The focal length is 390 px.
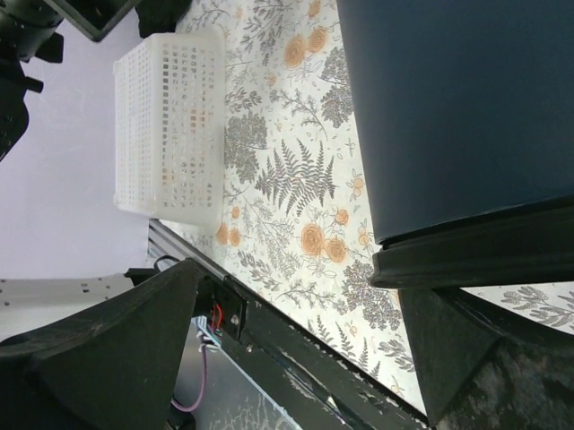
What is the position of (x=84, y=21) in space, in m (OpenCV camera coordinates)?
(-0.109, -0.104, 0.211)

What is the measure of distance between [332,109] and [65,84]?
1.777 feet

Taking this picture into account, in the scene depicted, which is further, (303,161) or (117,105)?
(117,105)

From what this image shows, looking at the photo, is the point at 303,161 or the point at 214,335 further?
the point at 214,335

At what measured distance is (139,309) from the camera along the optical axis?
0.097 m

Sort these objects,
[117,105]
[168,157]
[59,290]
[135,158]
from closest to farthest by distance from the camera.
[59,290] < [168,157] < [135,158] < [117,105]

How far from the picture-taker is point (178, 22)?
742 millimetres

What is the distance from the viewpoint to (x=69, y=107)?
2.391ft

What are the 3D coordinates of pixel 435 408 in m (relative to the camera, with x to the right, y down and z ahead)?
(0.042, 0.055, 0.107)

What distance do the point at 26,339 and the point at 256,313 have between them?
509mm

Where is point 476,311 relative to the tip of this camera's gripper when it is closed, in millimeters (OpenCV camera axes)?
(41, 3, -59)

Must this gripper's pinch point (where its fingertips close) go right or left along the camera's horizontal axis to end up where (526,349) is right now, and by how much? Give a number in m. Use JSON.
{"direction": "right", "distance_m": 0.037}

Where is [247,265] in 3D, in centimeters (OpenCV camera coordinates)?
(-5.8, 7.6, 58.7)

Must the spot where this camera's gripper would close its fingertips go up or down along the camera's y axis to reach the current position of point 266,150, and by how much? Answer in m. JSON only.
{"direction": "up", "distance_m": 0.111}

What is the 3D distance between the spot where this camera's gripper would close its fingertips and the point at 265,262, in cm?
40.9

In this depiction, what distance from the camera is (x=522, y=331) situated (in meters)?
0.077

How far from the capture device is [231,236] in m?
0.620

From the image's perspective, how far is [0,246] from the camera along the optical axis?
717 millimetres

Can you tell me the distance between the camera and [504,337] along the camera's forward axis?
2.87 inches

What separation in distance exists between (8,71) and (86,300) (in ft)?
1.015

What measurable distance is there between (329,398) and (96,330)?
437mm

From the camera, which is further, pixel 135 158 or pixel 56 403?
pixel 135 158

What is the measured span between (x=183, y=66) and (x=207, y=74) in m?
0.038

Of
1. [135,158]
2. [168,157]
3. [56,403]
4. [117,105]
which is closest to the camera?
[56,403]

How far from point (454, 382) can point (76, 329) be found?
0.287 ft

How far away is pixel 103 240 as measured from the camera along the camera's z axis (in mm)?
836

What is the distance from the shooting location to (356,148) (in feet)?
1.378
